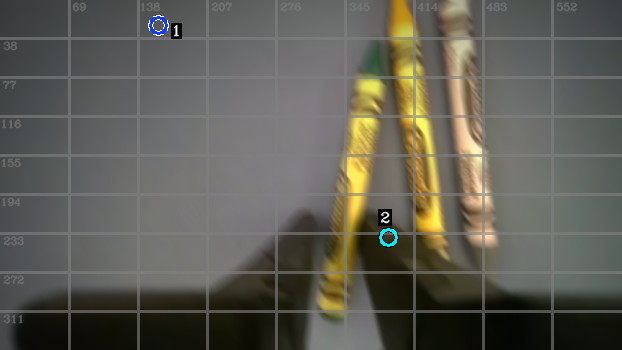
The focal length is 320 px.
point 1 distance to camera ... 106 millimetres
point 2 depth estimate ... 82 millimetres
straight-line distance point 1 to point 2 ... 101 millimetres
